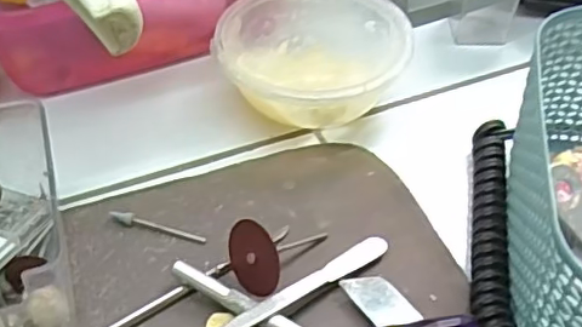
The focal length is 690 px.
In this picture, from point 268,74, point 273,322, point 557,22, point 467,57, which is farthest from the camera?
point 467,57

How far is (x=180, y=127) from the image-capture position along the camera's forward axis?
1.226ft

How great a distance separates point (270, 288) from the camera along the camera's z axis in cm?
28.8

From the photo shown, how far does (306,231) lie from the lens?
0.325m

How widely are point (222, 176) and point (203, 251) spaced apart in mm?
49

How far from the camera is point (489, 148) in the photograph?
0.354 meters

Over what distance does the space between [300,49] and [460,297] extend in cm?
15.2

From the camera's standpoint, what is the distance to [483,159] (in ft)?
1.152

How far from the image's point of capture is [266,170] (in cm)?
35.3

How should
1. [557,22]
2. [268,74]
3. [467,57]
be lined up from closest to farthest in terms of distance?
1. [557,22]
2. [268,74]
3. [467,57]

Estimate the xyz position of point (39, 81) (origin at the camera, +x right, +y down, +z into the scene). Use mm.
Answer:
(-143, -46, 386)

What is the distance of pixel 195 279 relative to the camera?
291 millimetres

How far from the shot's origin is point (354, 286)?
295 mm

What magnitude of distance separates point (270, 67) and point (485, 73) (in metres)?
0.133

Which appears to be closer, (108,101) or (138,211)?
(138,211)

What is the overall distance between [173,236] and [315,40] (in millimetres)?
131

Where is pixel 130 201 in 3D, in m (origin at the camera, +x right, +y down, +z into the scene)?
(-0.079, 0.019, 0.334)

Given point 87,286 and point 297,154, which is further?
point 297,154

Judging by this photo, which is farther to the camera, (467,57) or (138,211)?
(467,57)

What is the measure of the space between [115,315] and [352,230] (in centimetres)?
11.5

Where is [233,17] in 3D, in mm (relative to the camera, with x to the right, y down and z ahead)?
(-32, -80, 381)

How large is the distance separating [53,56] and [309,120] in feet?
0.481

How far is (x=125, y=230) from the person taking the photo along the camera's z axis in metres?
0.320
